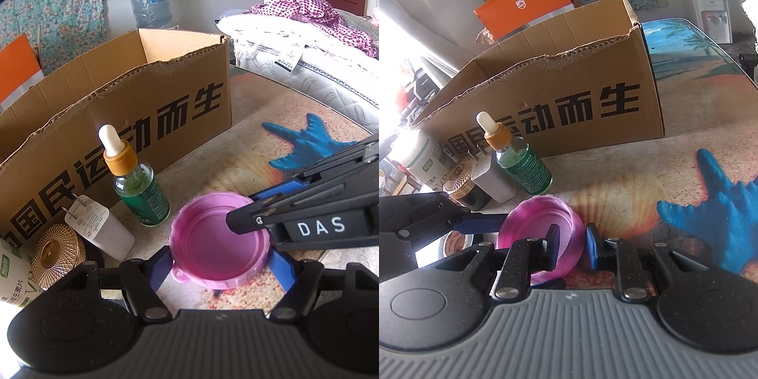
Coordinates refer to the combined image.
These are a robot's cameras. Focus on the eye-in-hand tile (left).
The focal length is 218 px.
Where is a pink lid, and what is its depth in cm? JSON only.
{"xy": [220, 242], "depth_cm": 15.3}
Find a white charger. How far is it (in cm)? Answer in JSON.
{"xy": [99, 224], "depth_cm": 13.6}
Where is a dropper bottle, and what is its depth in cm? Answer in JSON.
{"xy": [137, 187], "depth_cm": 14.5}
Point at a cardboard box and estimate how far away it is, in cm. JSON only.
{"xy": [108, 96], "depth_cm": 12.6}
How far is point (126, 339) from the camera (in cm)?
4.6
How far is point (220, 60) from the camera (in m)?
0.17
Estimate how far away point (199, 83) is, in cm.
17.3
